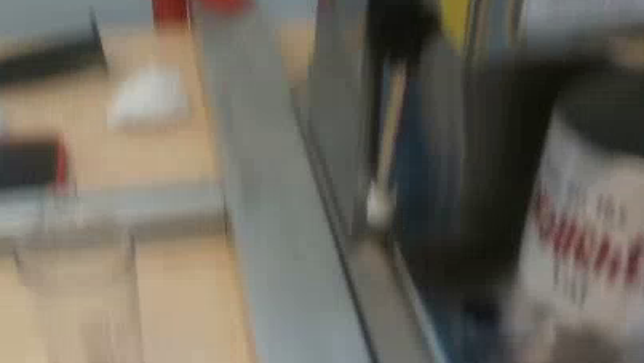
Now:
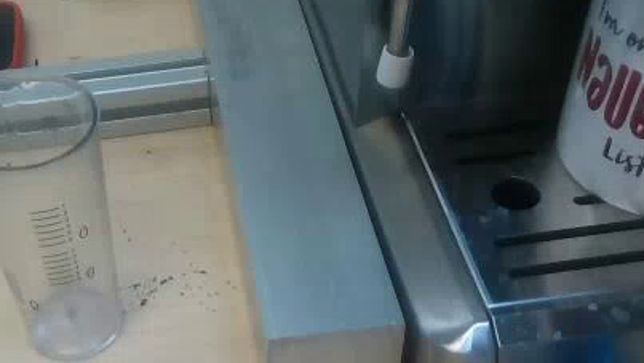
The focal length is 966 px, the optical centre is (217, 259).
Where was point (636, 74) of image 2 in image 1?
[576, 217]
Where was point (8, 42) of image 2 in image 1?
[53, 167]
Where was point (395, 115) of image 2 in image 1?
[384, 241]
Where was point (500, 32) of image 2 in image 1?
[471, 177]
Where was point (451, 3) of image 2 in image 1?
[430, 153]
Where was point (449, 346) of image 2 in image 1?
out of view
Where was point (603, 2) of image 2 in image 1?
[549, 159]
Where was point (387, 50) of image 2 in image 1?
[377, 188]
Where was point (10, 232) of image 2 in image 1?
[63, 327]
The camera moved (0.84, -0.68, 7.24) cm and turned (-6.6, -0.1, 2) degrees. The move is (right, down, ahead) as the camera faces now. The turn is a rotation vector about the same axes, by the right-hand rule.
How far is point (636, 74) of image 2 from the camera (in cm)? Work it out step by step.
Match in image 1: (576, 217)
Lens distortion: small
With the camera's turn undone = (576, 217) rotated by (6.6, 0.1, -2) degrees = (579, 92)
Shift in x = 579 − 636 = -57 px
Pixels from centre = 579 − 217 = 362 px
Depth = (focal length × move right − pixels from centre × move ahead) ÷ shift = (966 × 0.84 − 362 × 7.24) ÷ (-57) = (811.44 − 2620.88) ÷ (-57) = -1809.44 ÷ (-57) = 31.7 cm
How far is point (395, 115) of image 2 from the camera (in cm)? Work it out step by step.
Match in image 1: (384, 241)
Lens distortion: small
With the camera's turn undone = (384, 241) rotated by (6.6, 0.1, -2) degrees = (385, 123)
Shift in x = 385 − 395 = -10 px
Pixels from centre = 385 − 217 = 168 px
Depth = (focal length × move right − pixels from centre × move ahead) ÷ shift = (966 × 0.84 − 168 × 7.24) ÷ (-10) = (811.44 − 1216.32) ÷ (-10) = -404.88 ÷ (-10) = 40.5 cm
